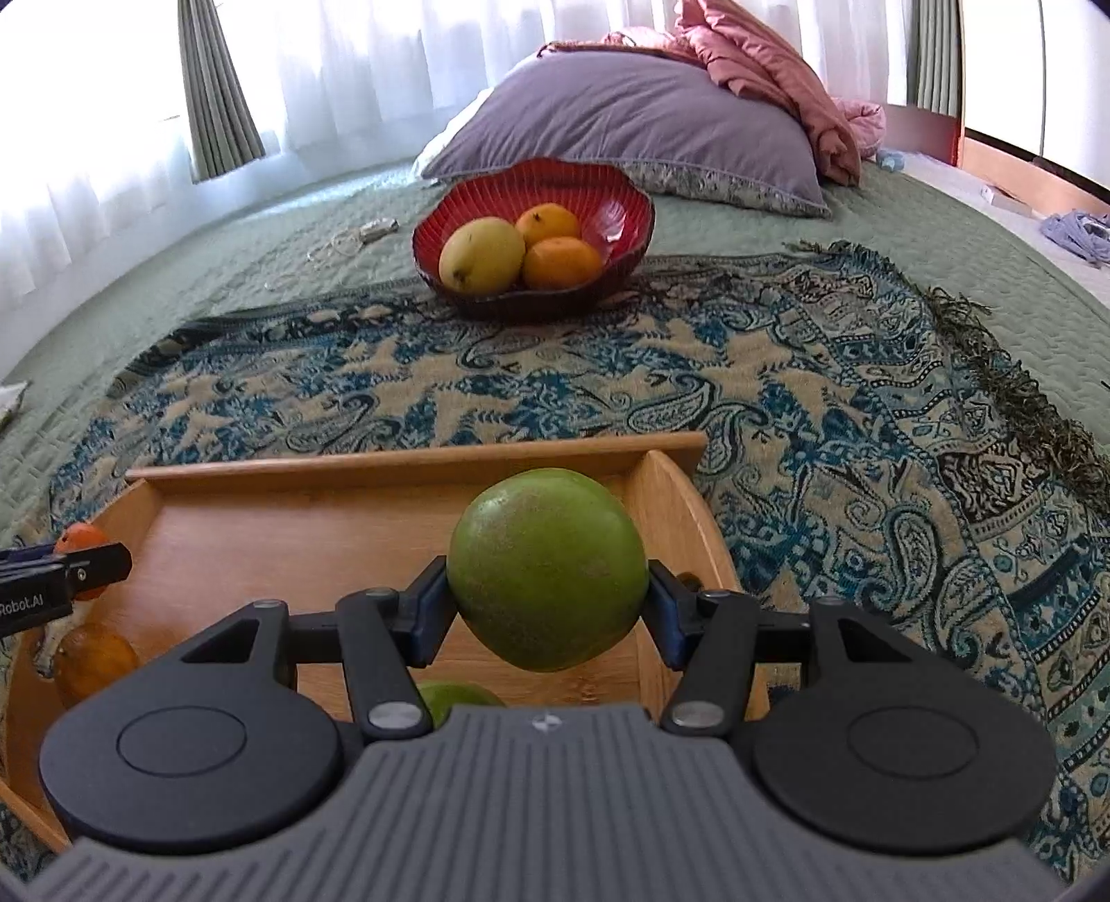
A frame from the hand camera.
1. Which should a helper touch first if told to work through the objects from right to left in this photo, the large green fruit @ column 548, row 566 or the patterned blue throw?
the patterned blue throw
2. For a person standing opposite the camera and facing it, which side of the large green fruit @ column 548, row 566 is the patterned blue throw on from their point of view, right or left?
left
